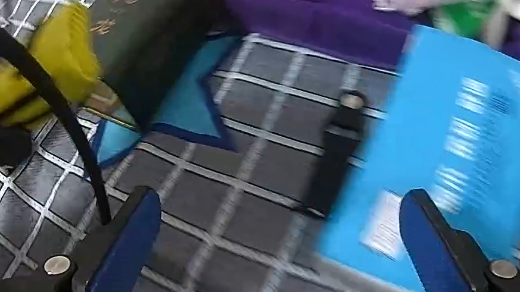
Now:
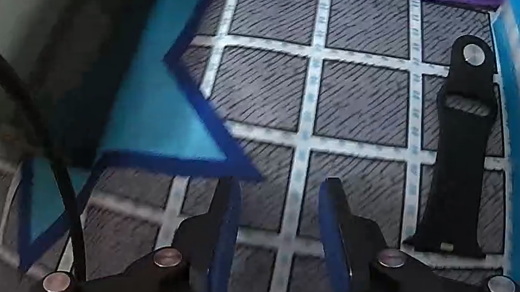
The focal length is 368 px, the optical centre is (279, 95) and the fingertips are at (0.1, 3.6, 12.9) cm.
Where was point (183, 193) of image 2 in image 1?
[192, 151]
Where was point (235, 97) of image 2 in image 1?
[232, 106]
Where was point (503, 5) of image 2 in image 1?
[403, 71]
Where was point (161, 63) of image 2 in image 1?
[195, 82]
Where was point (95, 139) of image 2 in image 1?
[150, 115]
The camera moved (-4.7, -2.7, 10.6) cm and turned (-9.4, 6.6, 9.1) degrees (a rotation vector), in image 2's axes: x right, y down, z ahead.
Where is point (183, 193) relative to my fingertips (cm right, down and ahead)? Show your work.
Same point in image 1: (192, 151)
Lens distortion: small
With the camera's turn undone = (192, 151) rotated by (9.4, -6.6, -9.1) degrees = (153, 108)
Disparity in y = 108 - 193 = -85 px
Pixels from centre = 108 - 95 = 13 px
Depth = (focal length * move down - pixels from centre * move ahead) / disparity = (368 * (-2.7) - 13 * 10.6) / (-85) = (-993.6 - 137.8) / (-85) = -1131.4 / (-85) = 13.3 cm
Right of the camera: about -3.7 cm
Down from the camera: about 3.7 cm
Offset = (right, down, depth) - fingertips = (-3.7, 3.7, 13.3) - (0.1, 3.6, 12.9) = (-3.8, 0.1, 0.4) cm
Would closing now pinch that exact spot? maybe
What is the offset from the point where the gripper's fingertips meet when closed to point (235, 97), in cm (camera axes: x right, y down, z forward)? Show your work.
Same point in image 1: (232, 106)
Lens distortion: small
With the camera's turn undone = (232, 106) rotated by (9.4, -6.6, -9.1) degrees = (185, 56)
Disparity in x = 185 - 235 = -50 px
Pixels from centre = 185 - 279 = -94 px
Depth = (focal length * move right - pixels from centre * move ahead) / disparity = (368 * (-4.7) - (-94) * 10.6) / (-50) = (-1729.6 - (-996.4)) / (-50) = -733.2 / (-50) = 14.7 cm
Right of the camera = (x - centre x) * depth / focal length = (235 - 279) * 14.7 / 368 = -1.8 cm
Down from the camera = (y - centre y) * depth / focal length = (97 - 95) * 14.7 / 368 = 0.1 cm
Offset = (right, down, depth) - fingertips = (-1.8, 0.1, 14.7) - (0.1, 3.6, 12.9) = (-1.9, -3.5, 1.8) cm
Would closing now pinch that exact spot? no
